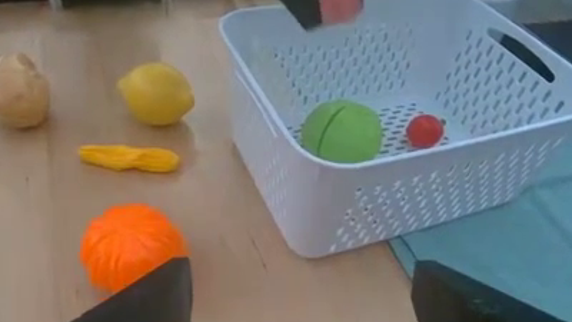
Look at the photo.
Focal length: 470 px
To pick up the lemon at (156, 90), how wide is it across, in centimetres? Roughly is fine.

The real width of the lemon at (156, 90) is roughly 5 centimetres.

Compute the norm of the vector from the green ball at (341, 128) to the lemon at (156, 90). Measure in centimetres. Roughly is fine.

The green ball at (341, 128) and the lemon at (156, 90) are 13 centimetres apart.

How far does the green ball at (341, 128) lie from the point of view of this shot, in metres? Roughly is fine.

The green ball at (341, 128) appears at a camera distance of 0.30 metres.

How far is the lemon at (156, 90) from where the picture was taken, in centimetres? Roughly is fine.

The z-distance from the camera to the lemon at (156, 90) is 32 centimetres.

